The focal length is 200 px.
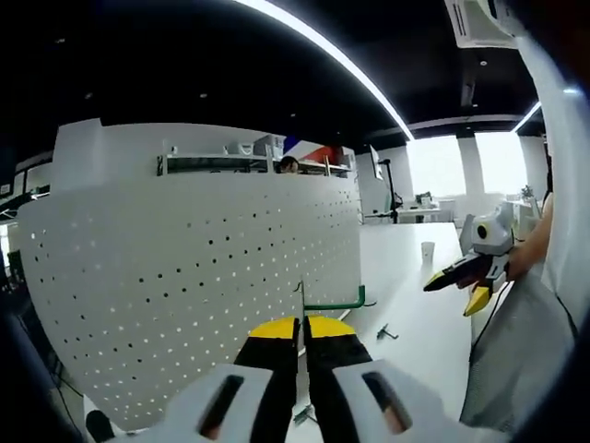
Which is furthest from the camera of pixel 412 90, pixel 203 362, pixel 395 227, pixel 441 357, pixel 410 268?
pixel 412 90

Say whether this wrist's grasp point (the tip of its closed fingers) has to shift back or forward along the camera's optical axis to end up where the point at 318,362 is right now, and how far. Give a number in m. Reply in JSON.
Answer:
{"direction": "back", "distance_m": 0.066}

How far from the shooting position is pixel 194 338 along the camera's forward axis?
0.207 meters

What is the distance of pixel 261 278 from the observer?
11.70 inches

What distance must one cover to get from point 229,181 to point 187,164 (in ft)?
7.920

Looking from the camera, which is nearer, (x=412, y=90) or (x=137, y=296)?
(x=137, y=296)

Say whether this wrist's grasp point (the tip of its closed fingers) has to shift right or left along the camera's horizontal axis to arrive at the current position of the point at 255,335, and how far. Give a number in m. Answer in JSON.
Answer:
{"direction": "left", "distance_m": 0.018}

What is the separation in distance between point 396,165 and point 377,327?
5390mm

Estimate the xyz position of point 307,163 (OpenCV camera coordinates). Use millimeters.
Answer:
(169, -1112, 3417)

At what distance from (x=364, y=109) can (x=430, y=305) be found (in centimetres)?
399.6

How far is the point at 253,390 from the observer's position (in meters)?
0.044

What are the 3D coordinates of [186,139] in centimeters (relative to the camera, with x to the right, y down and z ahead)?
(-161.9, -124.1, 230.6)

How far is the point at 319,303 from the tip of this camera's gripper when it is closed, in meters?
0.313

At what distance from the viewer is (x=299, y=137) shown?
4.072m

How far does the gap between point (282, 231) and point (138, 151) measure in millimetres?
2705

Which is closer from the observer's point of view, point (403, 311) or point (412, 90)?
point (403, 311)

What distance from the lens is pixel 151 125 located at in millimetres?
1876

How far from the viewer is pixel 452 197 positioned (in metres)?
3.912

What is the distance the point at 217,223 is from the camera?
24.5 centimetres

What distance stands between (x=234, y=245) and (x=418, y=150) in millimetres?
5696

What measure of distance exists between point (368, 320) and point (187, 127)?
122.27 inches

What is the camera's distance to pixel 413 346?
0.990 feet

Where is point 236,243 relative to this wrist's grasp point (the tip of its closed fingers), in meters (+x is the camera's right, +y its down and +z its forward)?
(-0.085, -0.025, 0.143)

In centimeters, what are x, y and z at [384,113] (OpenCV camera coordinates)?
(192.1, -248.3, 349.7)

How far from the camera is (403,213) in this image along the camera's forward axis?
3.279 meters

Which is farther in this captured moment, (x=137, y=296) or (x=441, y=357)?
(x=441, y=357)

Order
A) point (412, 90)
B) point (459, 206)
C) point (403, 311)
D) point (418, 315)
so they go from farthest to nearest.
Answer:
1. point (459, 206)
2. point (412, 90)
3. point (403, 311)
4. point (418, 315)
